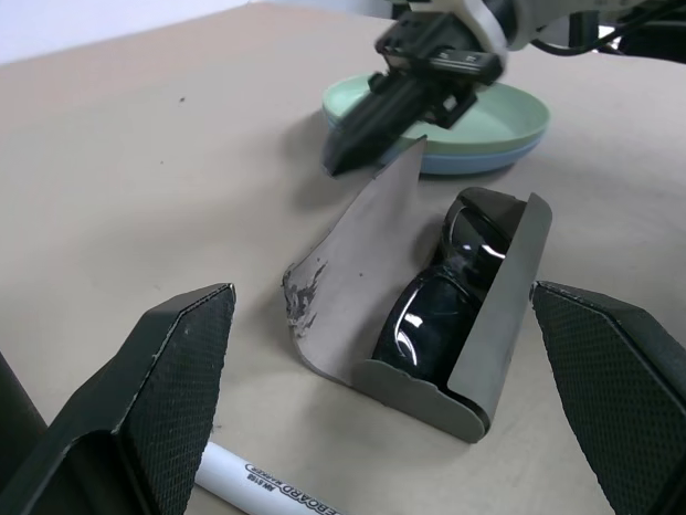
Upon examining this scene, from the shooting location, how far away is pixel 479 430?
6.47 inches

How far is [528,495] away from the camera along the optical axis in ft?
0.51

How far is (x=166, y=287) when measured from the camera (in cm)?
23.5

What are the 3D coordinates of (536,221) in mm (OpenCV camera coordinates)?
(108, -20, 243)

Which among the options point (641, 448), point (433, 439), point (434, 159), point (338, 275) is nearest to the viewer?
point (641, 448)

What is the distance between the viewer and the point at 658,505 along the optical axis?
0.202 feet

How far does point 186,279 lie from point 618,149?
35.9 centimetres

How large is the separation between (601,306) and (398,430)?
11.9 centimetres

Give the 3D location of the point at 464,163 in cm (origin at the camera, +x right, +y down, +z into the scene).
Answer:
(8.6, -6.7, 30.7)

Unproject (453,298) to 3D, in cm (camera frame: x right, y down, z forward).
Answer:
(5.1, 1.9, 20.2)

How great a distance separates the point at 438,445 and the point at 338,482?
0.04 metres

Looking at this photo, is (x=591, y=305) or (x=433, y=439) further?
(x=433, y=439)

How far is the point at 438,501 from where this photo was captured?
15.4 centimetres

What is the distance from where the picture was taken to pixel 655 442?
0.203ft

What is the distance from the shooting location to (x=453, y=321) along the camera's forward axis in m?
0.19

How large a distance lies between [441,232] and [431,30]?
110 millimetres

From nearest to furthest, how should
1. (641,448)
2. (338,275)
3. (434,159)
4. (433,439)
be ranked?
(641,448)
(433,439)
(338,275)
(434,159)

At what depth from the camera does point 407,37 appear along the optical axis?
242 mm

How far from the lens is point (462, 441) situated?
0.17m

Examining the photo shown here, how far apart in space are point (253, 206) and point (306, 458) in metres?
0.18

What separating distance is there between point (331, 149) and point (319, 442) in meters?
0.15

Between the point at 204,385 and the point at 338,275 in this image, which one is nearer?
the point at 204,385

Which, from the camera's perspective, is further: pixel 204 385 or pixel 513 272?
pixel 513 272
